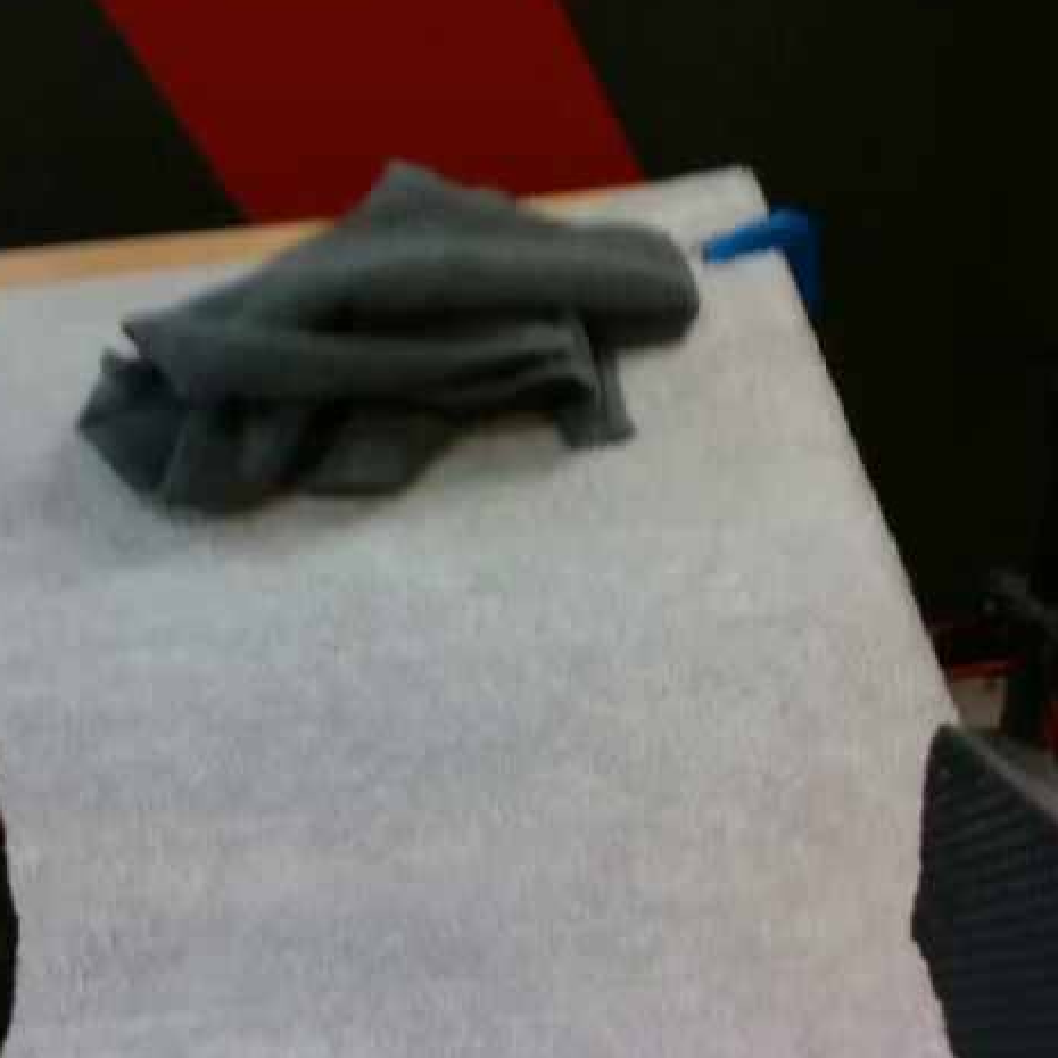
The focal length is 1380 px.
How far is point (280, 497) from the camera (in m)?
0.574
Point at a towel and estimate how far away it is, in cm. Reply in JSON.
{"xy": [383, 349], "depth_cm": 54.9}
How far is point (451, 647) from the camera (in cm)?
50.2
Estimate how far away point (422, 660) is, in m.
0.498
